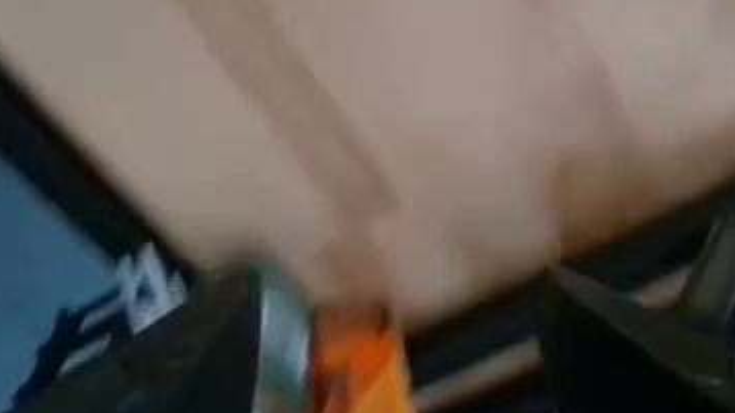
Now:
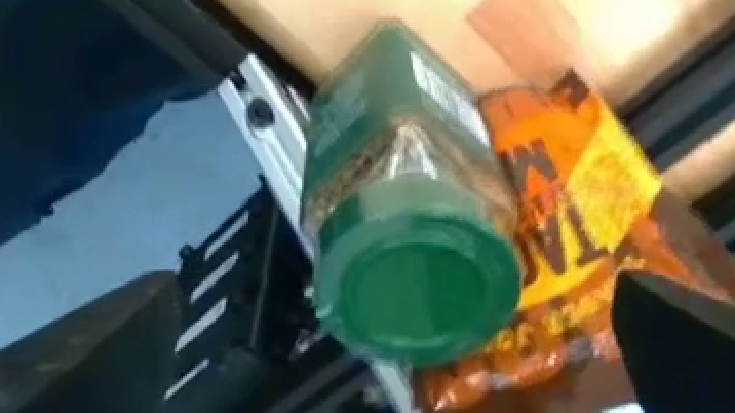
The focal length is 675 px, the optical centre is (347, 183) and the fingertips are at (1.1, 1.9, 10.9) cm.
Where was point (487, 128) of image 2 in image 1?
[311, 349]
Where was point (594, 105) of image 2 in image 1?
[391, 341]
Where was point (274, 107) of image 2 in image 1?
[157, 291]
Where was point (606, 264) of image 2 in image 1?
out of view
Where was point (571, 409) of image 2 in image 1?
out of view
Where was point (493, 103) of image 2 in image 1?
[325, 315]
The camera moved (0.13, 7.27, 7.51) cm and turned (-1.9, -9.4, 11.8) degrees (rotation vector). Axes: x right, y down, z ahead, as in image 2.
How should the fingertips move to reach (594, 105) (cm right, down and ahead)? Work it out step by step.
Same point in image 1: (391, 341)
Lens distortion: small
With the camera's turn undone = (391, 341) rotated by (1.9, 9.4, -11.8) degrees = (533, 298)
Parallax in y = 298 - 105 = 193 px
Pixels from centre = 298 - 183 = 115 px
Depth = (focal length * move down - pixels from centre * move ahead) / parallax = (675 * 7.27 - 115 * 7.51) / 193 = (4907.25 - 863.65) / 193 = 4043.6 / 193 = 21.0 cm
Right of the camera = (x - centre x) * depth / focal length = (594 - 347) * 21.0 / 675 = 7.7 cm
Down from the camera = (y - centre y) * depth / focal length = (105 - 183) * 21.0 / 675 = -2.4 cm
From the fingertips = (right, down, depth) - fingertips = (7.7, -2.4, 21.0) - (1.1, 1.9, 10.9) = (6.6, -4.3, 10.1) cm
Would closing now pinch that exact spot? no
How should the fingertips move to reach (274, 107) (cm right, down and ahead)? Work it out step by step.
Same point in image 1: (157, 291)
Lens distortion: small
With the camera's turn undone = (157, 291) rotated by (1.9, 9.4, -11.8) degrees = (295, 290)
Parallax in y = 290 - 107 = 183 px
Pixels from centre = 290 - 183 = 107 px
Depth = (focal length * move down - pixels from centre * move ahead) / parallax = (675 * 7.27 - 107 * 7.51) / 183 = (4907.25 - 803.57) / 183 = 4103.68 / 183 = 22.4 cm
Right of the camera = (x - centre x) * depth / focal length = (274 - 347) * 22.4 / 675 = -2.4 cm
Down from the camera = (y - centre y) * depth / focal length = (107 - 183) * 22.4 / 675 = -2.5 cm
From the fingertips = (right, down, depth) - fingertips = (-2.4, -2.5, 22.4) - (1.1, 1.9, 10.9) = (-3.5, -4.4, 11.5) cm
Would closing now pinch that exact spot? no
